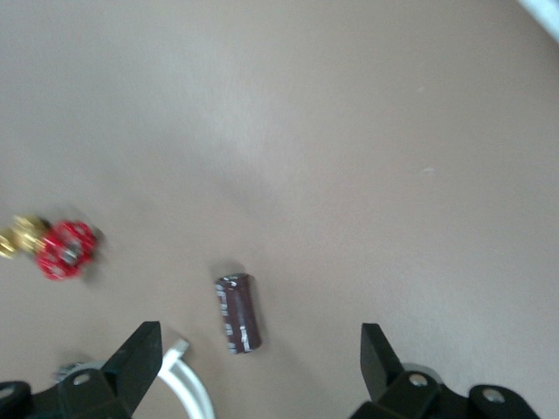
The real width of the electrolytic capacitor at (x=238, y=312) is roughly 2.6 centimetres.
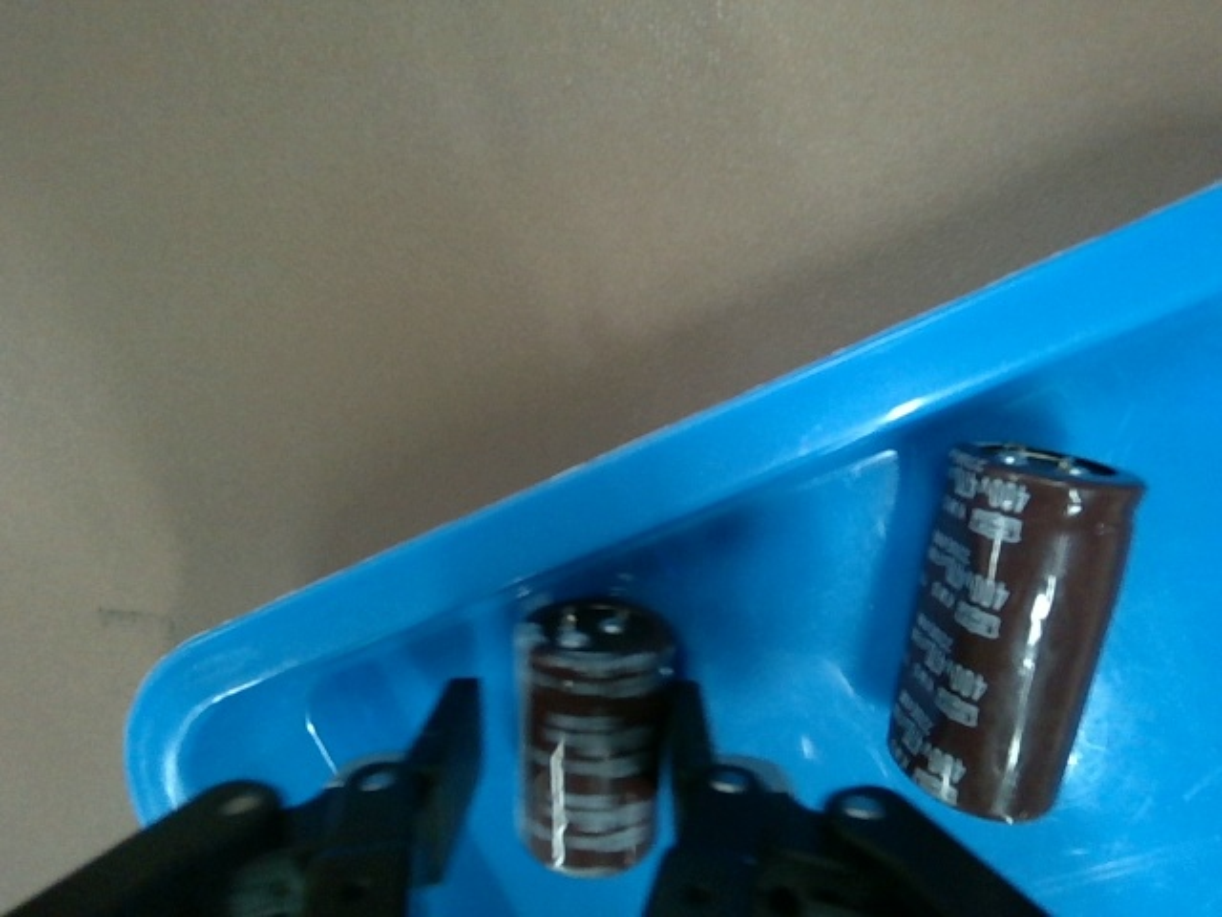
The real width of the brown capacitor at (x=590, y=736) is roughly 2.7 centimetres.
